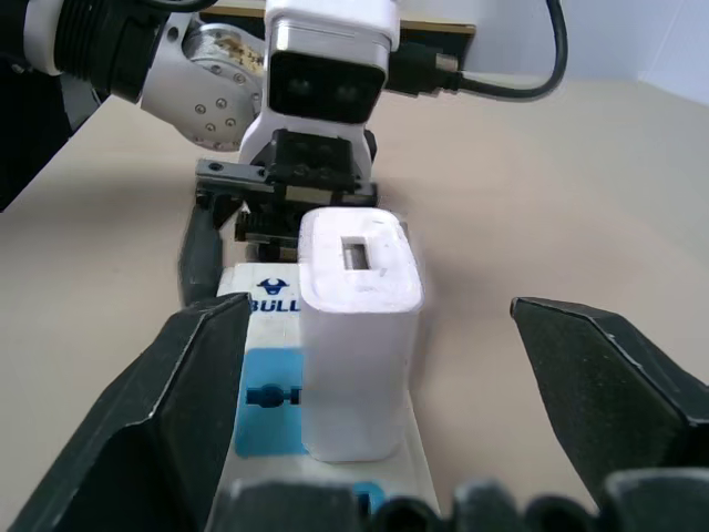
wondering how long the charger at <357, 334> is
Measure in cm.
Answer:
6.6
narrower than 1.4 centimetres, the charger at <357, 334>? Return a boolean.
Answer:
False
